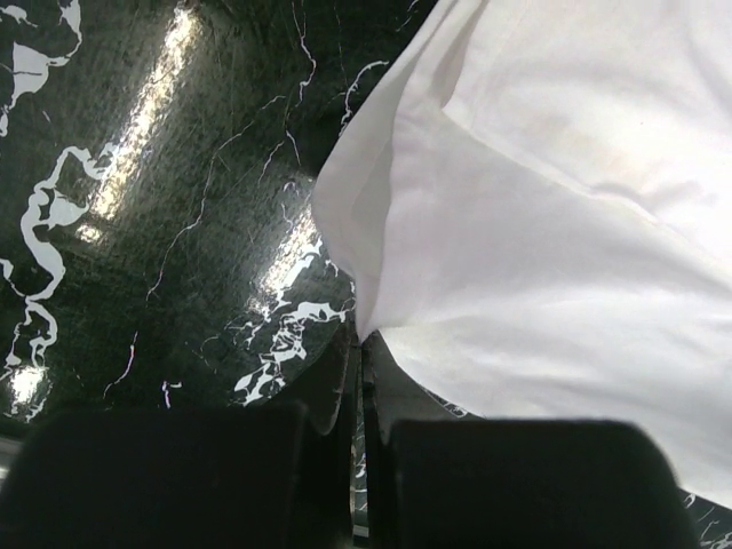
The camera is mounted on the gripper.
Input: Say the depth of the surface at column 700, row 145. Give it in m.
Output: roughly 0.246 m
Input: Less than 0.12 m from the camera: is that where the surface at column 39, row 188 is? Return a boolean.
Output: false
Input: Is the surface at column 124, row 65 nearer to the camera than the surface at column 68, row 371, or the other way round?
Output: the surface at column 124, row 65
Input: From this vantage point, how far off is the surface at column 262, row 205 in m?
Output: roughly 0.229 m
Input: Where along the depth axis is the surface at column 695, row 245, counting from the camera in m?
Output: roughly 0.280 m
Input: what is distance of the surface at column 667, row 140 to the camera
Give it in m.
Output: roughly 0.244 m
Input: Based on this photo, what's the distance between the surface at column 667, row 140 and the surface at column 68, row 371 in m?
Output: roughly 0.363 m
